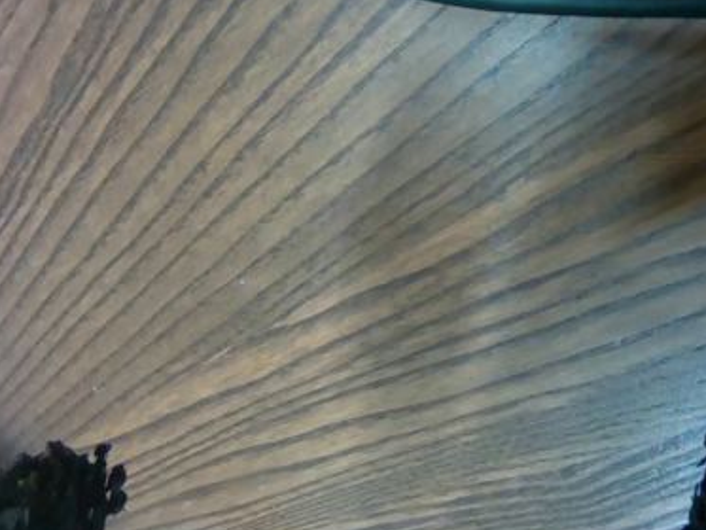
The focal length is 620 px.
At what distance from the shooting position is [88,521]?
0.307 ft

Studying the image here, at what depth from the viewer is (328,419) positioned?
0.195m

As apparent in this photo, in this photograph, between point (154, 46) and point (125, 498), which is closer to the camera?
point (154, 46)

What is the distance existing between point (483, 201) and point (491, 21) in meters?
0.041

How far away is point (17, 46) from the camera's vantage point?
19.8 centimetres

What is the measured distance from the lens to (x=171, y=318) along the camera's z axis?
0.211m

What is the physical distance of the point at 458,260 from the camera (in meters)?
0.155

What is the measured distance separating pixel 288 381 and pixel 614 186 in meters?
0.115

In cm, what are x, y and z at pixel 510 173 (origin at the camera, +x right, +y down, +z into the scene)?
(3.7, -2.2, 14.1)

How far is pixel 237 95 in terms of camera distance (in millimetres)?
168

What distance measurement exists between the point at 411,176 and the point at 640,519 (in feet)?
0.358

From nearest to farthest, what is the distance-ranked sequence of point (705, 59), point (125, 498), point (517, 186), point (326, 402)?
1. point (705, 59)
2. point (517, 186)
3. point (326, 402)
4. point (125, 498)

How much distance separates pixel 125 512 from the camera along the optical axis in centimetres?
26.5

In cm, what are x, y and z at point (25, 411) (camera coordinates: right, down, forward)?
(-13.8, 6.2, 27.1)

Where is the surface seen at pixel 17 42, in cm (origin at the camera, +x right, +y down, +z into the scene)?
(-10.3, -6.9, 19.7)

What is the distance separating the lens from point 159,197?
19.3 cm

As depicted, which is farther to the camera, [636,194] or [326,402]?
[326,402]

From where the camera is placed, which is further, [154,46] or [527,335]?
[154,46]

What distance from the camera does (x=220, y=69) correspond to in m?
0.167

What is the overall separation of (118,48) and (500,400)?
0.146 m

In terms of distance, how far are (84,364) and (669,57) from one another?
22.0 cm

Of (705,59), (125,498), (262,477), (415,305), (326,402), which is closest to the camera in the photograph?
(705,59)

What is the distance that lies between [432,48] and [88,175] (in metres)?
0.123
